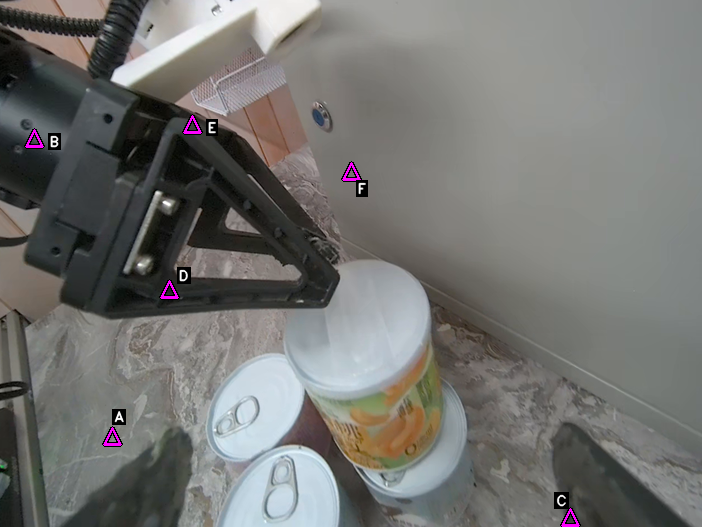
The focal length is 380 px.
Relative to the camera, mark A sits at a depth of 14.7 inches.
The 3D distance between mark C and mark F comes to 11.7 inches.
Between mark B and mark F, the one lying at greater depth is mark F.
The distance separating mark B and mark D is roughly 2.9 inches.
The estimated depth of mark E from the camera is 4.6 inches.
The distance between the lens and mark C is 3.7 inches.
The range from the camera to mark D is 5.2 inches.
